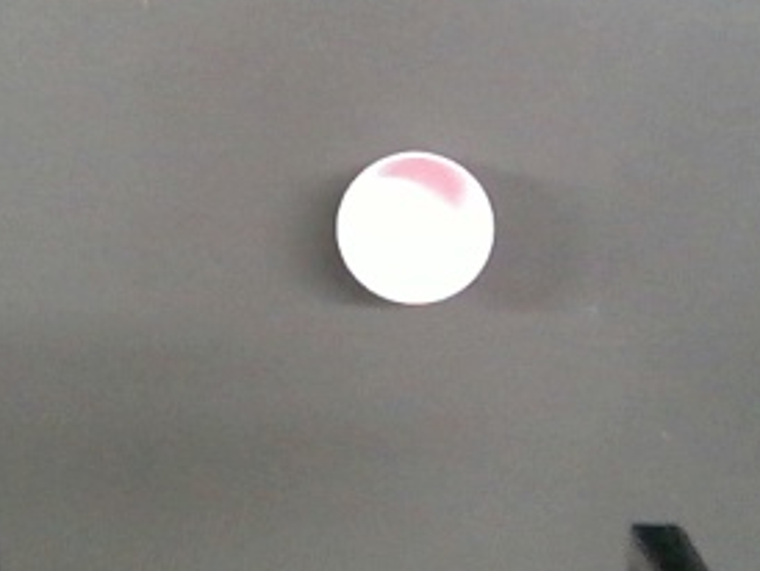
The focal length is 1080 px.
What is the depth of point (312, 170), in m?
0.62
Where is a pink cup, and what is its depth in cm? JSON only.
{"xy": [411, 231], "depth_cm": 57.9}
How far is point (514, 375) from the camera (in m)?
0.63
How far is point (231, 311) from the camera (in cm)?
63.3
